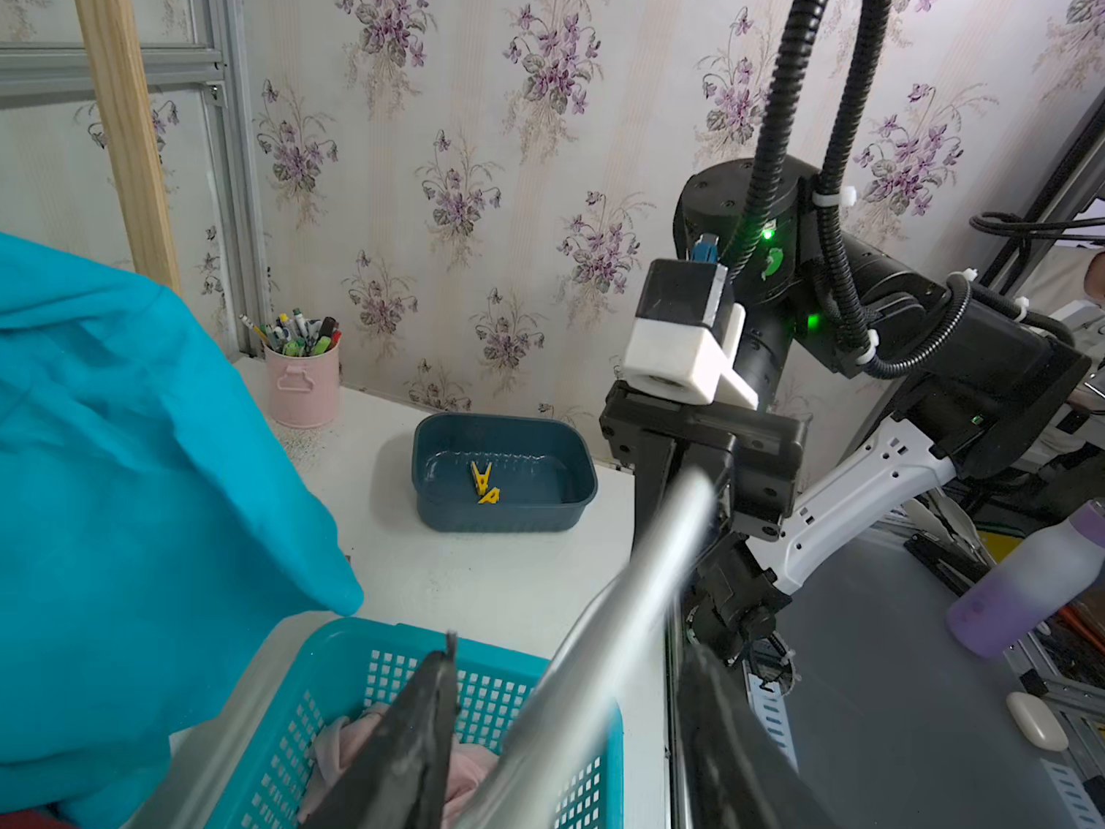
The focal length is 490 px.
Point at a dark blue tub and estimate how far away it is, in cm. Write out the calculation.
Location: (537, 451)
Edge pixels: (504, 417), (504, 531)
Apparent span = 531 - 417 = 114 px
Actual span ~ 16.7 cm
Depth = focal length * actual span / apparent span = 490 * 16.7 / 114 = 71.8 cm
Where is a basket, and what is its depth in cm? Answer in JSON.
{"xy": [357, 661], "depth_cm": 40.9}
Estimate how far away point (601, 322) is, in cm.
76.9
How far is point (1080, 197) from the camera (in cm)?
56.1
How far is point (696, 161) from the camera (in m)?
0.64
